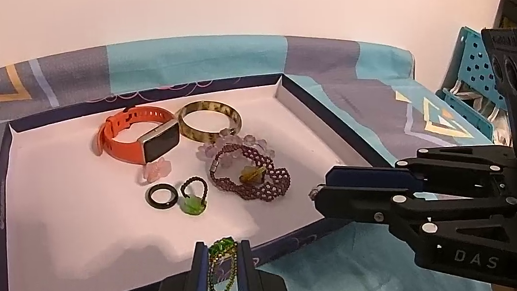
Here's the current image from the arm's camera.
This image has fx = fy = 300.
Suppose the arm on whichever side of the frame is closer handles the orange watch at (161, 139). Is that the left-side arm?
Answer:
yes
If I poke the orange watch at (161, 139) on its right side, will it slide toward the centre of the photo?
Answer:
no
